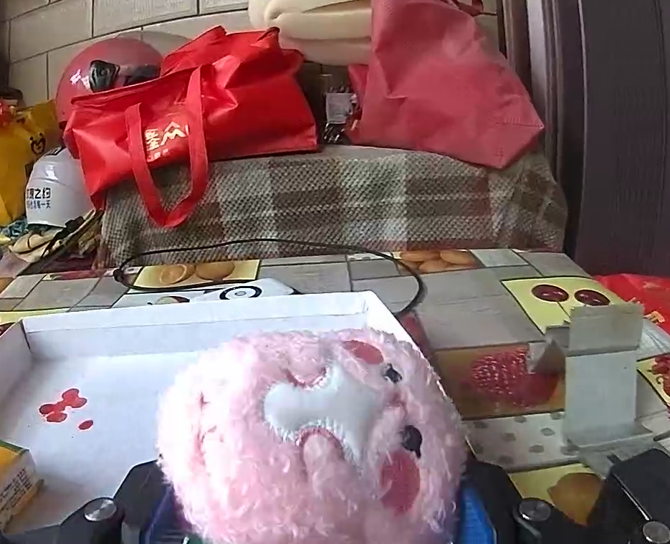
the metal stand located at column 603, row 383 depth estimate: 22.5 cm.
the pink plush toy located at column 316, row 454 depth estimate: 7.6 cm.
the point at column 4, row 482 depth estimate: 15.3 cm.
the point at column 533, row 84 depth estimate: 66.7 cm.
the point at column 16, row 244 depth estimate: 69.2 cm.
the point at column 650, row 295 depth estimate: 54.9 cm.
